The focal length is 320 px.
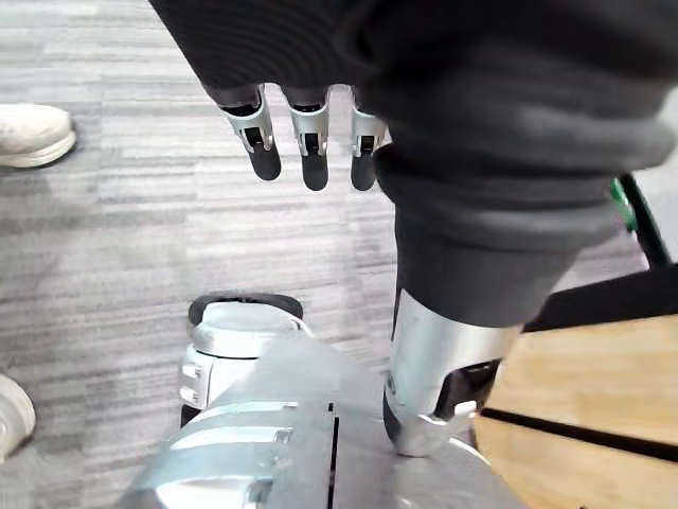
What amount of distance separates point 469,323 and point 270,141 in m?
0.141

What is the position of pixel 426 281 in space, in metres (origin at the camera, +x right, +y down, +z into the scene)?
(0.017, 0.004, 0.067)

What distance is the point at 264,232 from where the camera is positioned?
64.4 cm

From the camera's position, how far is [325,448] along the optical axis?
0.127 m

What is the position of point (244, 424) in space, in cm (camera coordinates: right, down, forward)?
(-4.8, 7.4, 14.8)

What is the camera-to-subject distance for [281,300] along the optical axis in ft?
1.997

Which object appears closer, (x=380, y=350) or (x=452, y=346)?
(x=452, y=346)

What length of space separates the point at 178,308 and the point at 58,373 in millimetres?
200

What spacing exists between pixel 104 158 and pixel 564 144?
0.801 meters

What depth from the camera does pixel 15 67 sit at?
0.652 meters

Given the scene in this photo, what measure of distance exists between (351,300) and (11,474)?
0.594 meters

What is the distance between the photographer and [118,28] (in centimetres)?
72.3

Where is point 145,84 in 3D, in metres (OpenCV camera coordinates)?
(-0.439, -0.390, 0.695)

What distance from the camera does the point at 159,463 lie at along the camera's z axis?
0.429 ft

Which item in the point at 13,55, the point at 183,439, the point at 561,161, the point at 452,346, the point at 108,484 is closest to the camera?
the point at 561,161

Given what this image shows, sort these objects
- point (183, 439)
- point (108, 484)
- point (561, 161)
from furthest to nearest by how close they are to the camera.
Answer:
point (108, 484), point (183, 439), point (561, 161)

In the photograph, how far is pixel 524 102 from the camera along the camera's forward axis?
0.146 ft

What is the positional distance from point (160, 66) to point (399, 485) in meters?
0.907

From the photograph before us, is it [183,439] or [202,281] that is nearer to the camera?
[183,439]

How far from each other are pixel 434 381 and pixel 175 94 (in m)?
0.839

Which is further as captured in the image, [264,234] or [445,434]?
[264,234]

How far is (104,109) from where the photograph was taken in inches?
26.04

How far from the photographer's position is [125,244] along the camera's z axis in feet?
1.940
